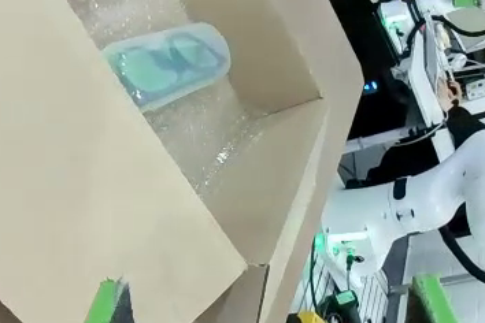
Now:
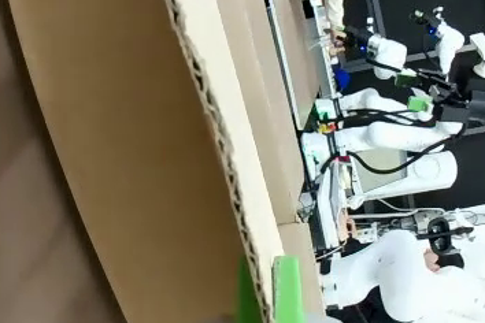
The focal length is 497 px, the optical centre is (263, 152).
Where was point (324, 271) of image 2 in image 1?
[398, 194]
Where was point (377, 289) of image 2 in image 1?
[464, 208]
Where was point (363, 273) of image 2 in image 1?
[446, 190]
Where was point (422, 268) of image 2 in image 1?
out of view
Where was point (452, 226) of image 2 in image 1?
out of view
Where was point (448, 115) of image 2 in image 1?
out of view
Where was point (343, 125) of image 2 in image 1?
out of view
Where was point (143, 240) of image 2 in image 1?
out of view
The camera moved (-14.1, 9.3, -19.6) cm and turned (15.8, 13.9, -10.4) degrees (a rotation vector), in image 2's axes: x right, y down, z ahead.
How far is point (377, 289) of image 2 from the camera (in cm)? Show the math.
Match in image 1: (464, 208)
Lens distortion: too large to triangulate
Depth ~ 110.0 cm
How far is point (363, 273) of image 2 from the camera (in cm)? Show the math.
Match in image 1: (446, 190)
Lens distortion: too large to triangulate
Depth ~ 109.4 cm
